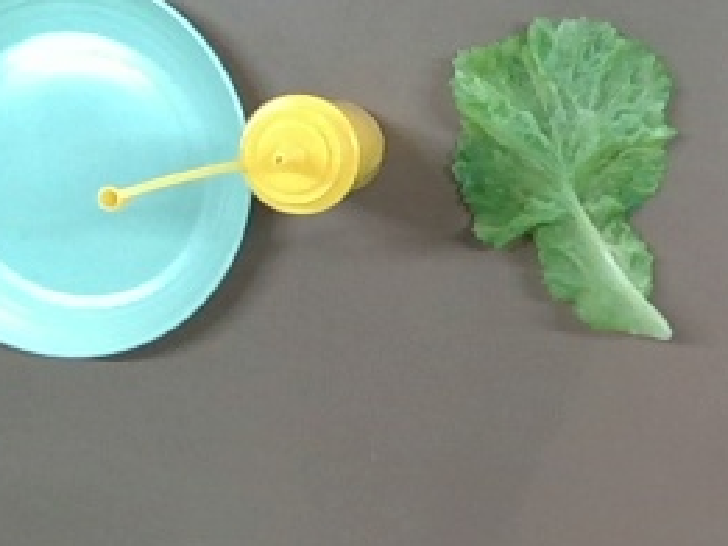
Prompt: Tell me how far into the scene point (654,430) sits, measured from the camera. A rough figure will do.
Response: Roughly 57 centimeters.

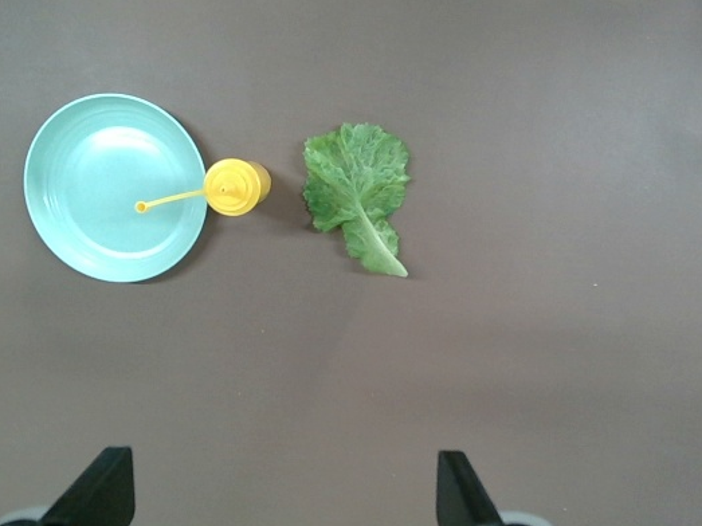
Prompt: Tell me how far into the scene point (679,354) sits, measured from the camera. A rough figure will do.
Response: Roughly 61 centimeters.

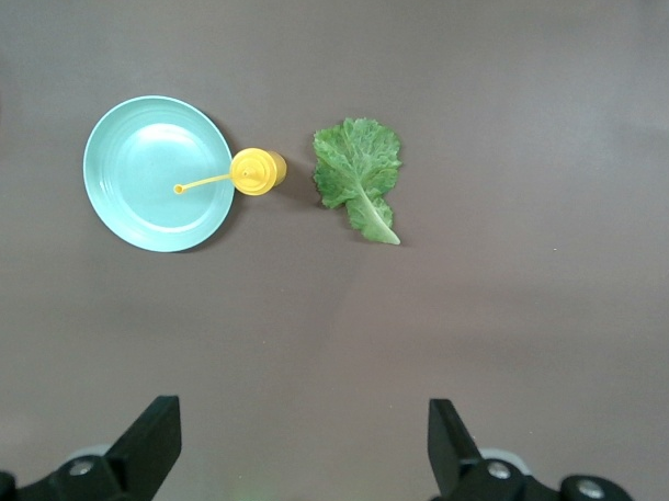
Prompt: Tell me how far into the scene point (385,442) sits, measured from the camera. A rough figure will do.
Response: Roughly 64 centimeters.

